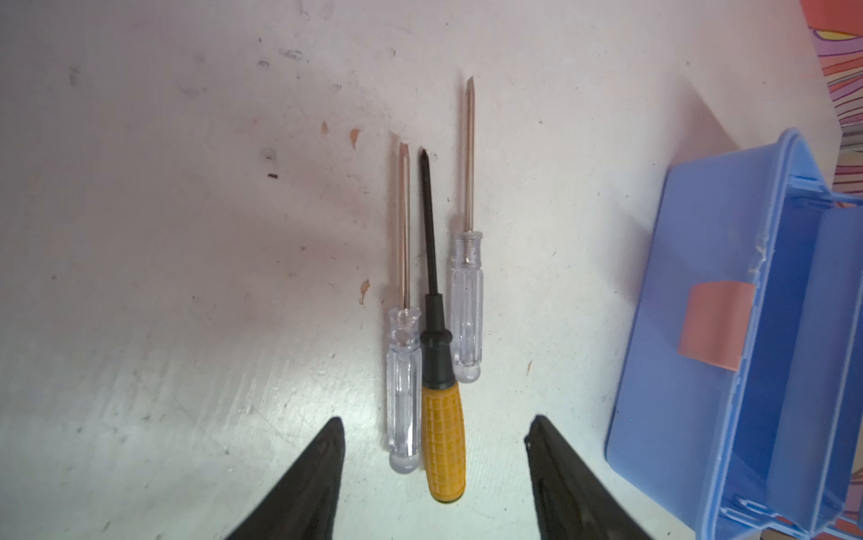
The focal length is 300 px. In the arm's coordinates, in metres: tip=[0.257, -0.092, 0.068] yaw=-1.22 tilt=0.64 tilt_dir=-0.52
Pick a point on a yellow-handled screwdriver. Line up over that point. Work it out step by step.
Yellow-handled screwdriver: at (444, 444)
Going straight down, the gripper lands at: (370, 370)
Offset right in the image ≈ 0.029 m
Offset up in the image ≈ -0.033 m
Image right, in the arm's axes = (cos(yaw), sin(yaw)) = (cos(-1.22), sin(-1.22)) = (0.344, -0.939)
Image up, in the arm's axes = (-sin(yaw), cos(yaw)) = (0.939, 0.344)
Move = offset right × image right + offset up × image up = 0.029 × (0.344, -0.939) + (-0.033) × (0.939, 0.344) = (-0.021, -0.039) m
Goal = tip + move = (0.257, -0.092) + (-0.021, -0.039) = (0.236, -0.131) m
Distance to move = √((-0.021)² + (-0.039)²) = 0.044 m
Lined up already (within 0.02 m)? 0.044 ≥ 0.02, so no
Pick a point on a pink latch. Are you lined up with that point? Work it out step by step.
Pink latch: at (715, 322)
Going straight down, the gripper lands at: (370, 370)
Offset right in the image ≈ 0.190 m
Offset up in the image ≈ 0.013 m
Image right, in the arm's axes = (cos(yaw), sin(yaw)) = (cos(-1.22), sin(-1.22)) = (0.344, -0.939)
Image up, in the arm's axes = (-sin(yaw), cos(yaw)) = (0.939, 0.344)
Move = offset right × image right + offset up × image up = 0.190 × (0.344, -0.939) + 0.013 × (0.939, 0.344) = (0.078, -0.174) m
Goal = tip + move = (0.257, -0.092) + (0.078, -0.174) = (0.335, -0.266) m
Distance to move = √(0.078² + (-0.174)²) = 0.191 m
Lined up (within 0.02 m)? 0.191 ≥ 0.02, so no
